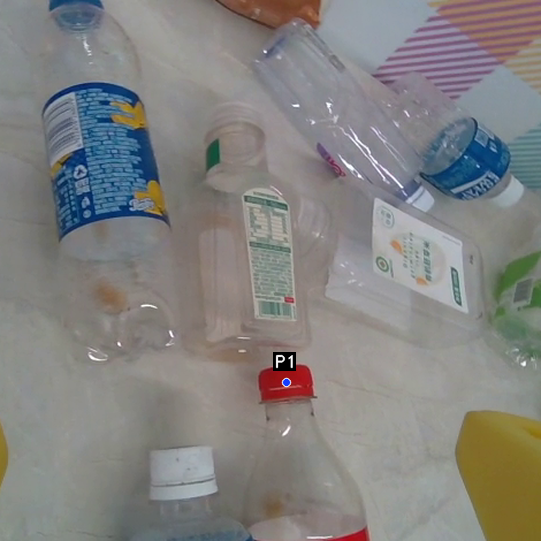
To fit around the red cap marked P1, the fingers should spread 18 mm.
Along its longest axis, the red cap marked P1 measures 29 mm.
